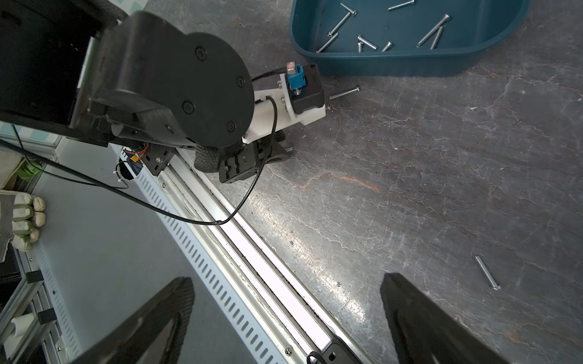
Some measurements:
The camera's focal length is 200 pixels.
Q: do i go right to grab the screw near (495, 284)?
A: yes
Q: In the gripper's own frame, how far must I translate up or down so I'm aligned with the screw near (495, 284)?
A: 10.6 cm down
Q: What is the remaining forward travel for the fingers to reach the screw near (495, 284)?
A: 8.5 cm
